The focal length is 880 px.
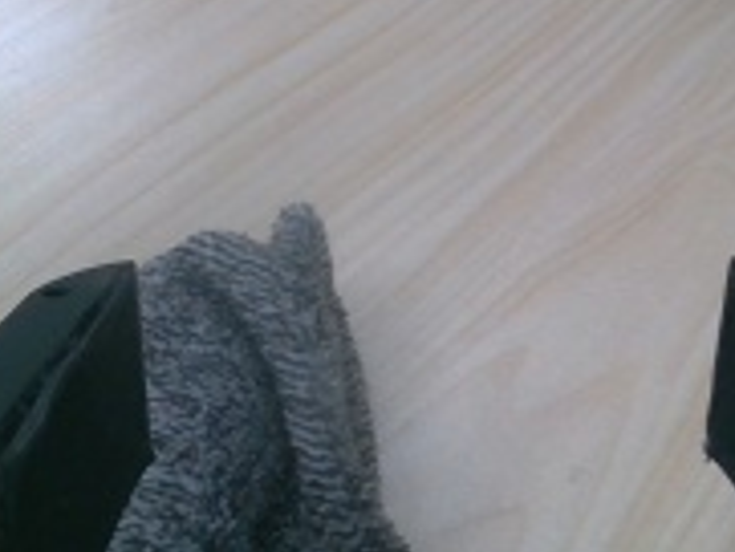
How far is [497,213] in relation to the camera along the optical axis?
8.84 inches

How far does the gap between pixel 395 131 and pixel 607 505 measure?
11.1cm

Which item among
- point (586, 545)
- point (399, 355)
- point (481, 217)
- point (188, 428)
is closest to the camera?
point (188, 428)

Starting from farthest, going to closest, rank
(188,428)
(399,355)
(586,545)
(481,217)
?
1. (481,217)
2. (399,355)
3. (586,545)
4. (188,428)

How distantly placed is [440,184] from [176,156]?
70 millimetres

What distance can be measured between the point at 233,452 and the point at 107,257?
9.1 centimetres

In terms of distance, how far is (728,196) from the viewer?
229mm

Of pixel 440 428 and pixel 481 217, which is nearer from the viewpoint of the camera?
pixel 440 428

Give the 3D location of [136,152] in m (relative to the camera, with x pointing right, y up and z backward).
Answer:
(-0.062, 0.033, -0.233)

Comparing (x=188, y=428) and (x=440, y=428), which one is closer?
(x=188, y=428)

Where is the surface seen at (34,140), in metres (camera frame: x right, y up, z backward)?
(-0.090, 0.037, -0.235)

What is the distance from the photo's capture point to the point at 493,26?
0.27 meters

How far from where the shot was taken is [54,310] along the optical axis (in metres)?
0.09

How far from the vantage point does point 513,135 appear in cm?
24.0

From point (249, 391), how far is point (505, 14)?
0.17m

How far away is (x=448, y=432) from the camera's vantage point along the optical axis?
19.1 cm

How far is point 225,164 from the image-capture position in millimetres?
232

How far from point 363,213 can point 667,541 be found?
10.3 cm

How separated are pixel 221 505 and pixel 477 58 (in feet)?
0.55

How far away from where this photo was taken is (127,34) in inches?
10.18

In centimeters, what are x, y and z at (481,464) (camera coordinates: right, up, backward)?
(2.4, -4.0, -18.7)

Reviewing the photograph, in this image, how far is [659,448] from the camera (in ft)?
0.62

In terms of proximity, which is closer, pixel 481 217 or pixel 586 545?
pixel 586 545
